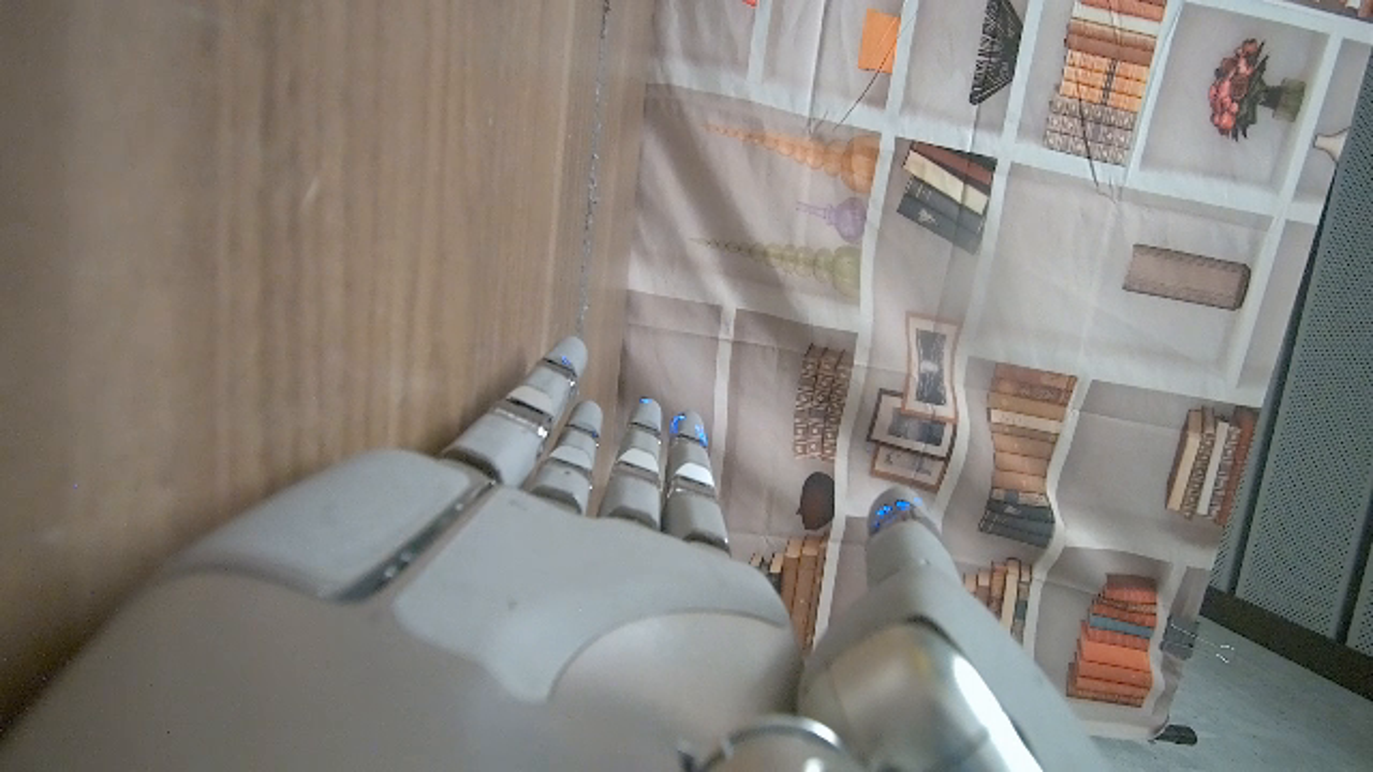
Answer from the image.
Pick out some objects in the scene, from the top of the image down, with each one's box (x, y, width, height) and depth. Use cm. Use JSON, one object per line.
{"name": "bookshelf print curtain", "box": [620, 0, 753, 736], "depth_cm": 56.6}
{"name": "gray perforated panel", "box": [1210, 452, 49, 140], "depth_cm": 118.7}

